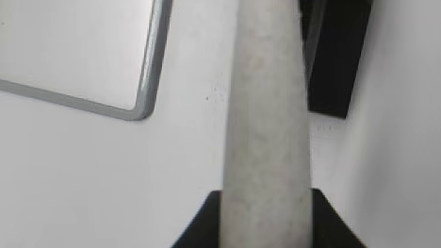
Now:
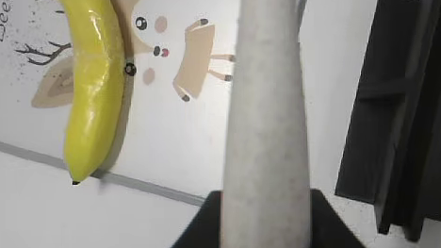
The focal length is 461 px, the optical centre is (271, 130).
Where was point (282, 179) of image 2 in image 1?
moved
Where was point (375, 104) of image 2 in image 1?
out of view
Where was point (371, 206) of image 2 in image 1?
hidden
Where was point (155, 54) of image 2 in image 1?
out of view
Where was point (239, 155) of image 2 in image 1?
moved
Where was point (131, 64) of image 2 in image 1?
out of view
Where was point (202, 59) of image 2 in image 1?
out of view
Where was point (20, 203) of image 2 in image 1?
out of view
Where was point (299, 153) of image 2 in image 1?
moved
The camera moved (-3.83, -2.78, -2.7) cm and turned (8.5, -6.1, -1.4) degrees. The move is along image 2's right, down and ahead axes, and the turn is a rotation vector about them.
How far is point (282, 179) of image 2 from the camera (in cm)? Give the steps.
Same point in image 1: it moved, so can't triangulate
Depth by eye ≈ 9.0 cm
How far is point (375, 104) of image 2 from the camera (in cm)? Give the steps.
Same point in image 1: out of view, so can't triangulate
Depth by eye ≈ 33.9 cm
